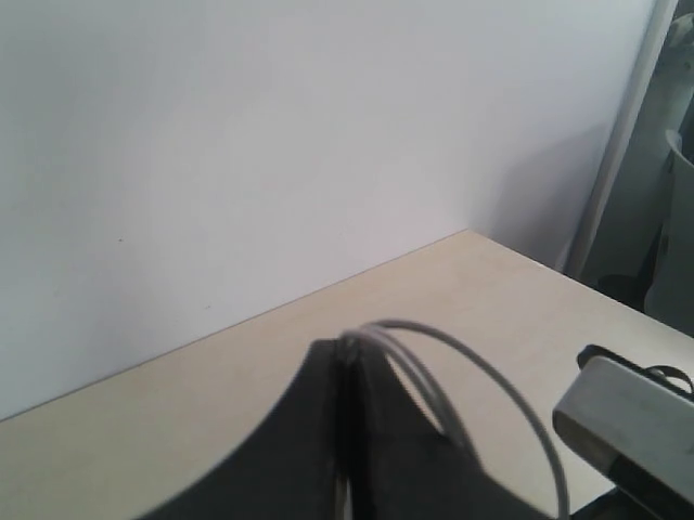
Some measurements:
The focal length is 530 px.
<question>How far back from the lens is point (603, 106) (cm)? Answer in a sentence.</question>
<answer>From the lens, point (603, 106) is about 115.4 centimeters away.</answer>
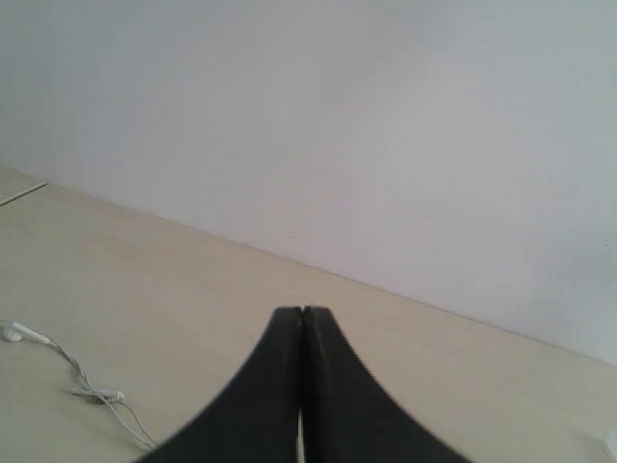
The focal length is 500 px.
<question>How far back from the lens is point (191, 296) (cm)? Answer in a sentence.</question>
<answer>From the lens, point (191, 296) is about 54.6 centimeters away.</answer>
